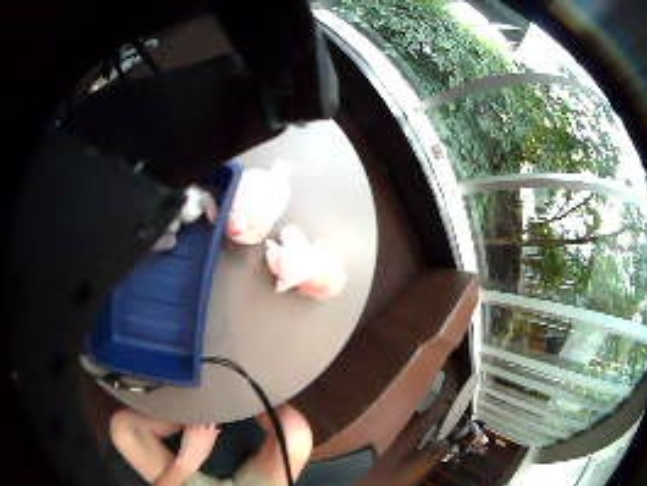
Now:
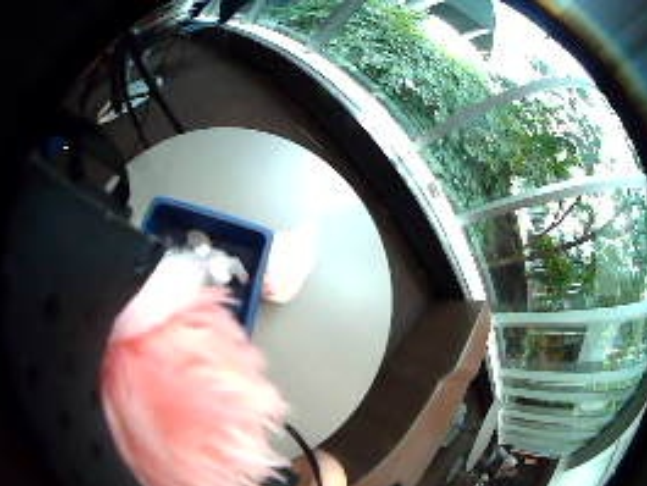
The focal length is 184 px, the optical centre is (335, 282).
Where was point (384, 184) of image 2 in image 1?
[386, 139]
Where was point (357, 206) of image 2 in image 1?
[347, 152]
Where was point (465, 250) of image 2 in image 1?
[462, 220]
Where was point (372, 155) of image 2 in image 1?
[376, 110]
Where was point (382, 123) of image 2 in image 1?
[390, 80]
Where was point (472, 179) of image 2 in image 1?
[481, 153]
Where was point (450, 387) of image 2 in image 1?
[430, 353]
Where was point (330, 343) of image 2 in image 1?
[305, 293]
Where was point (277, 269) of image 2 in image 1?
[244, 208]
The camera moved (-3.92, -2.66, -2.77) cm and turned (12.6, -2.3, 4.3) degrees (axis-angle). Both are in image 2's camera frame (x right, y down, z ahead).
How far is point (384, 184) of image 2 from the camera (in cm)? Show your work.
In image 1: (386, 139)
Lens distortion: too large to triangulate
Depth ~ 120.1 cm
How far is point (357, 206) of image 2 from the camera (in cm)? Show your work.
In image 1: (347, 152)
Lens distortion: too large to triangulate
Depth ~ 55.5 cm
